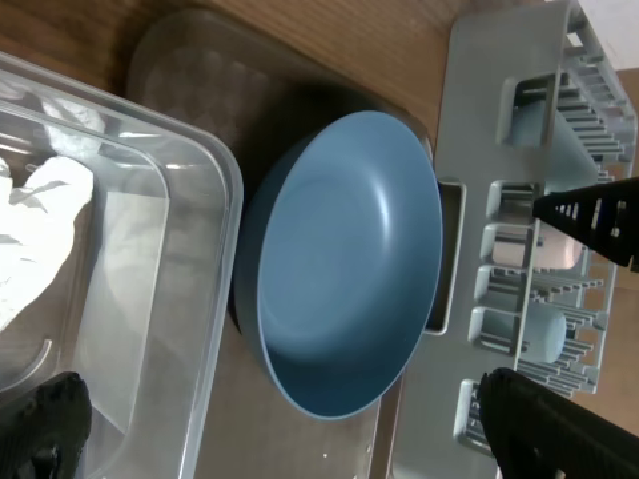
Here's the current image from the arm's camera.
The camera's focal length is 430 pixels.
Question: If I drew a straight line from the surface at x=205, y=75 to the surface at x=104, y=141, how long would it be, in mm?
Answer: Looks like 114mm.

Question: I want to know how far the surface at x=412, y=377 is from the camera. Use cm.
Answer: 42.9cm from the camera.

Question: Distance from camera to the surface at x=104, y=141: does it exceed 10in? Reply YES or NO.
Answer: NO

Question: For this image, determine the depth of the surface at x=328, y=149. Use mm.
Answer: About 297mm.

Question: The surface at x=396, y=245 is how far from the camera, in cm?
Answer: Around 36.6cm.

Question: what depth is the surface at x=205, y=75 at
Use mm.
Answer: The camera is 234mm from the surface at x=205, y=75.

